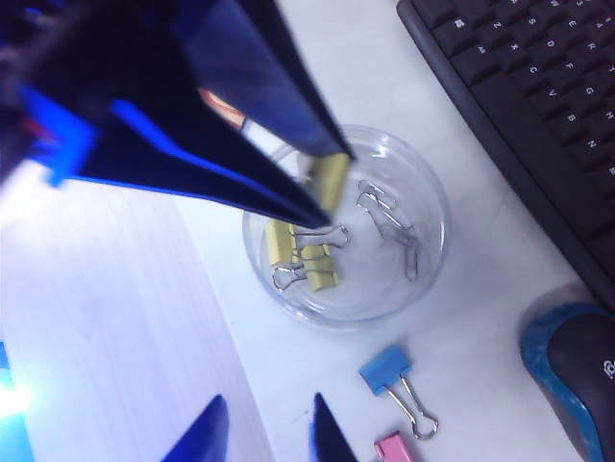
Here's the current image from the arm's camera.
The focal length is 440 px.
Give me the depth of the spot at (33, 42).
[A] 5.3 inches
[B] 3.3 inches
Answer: B
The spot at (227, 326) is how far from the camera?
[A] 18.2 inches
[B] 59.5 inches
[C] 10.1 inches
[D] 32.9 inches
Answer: C
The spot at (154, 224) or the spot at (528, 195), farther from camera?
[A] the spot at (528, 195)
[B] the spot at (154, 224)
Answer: B
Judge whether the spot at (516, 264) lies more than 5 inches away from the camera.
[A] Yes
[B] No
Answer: A
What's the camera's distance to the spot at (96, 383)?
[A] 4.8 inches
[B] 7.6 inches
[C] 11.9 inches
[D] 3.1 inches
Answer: C
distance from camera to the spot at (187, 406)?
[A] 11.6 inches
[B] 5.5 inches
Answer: A
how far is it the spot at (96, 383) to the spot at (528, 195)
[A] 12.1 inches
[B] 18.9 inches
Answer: A
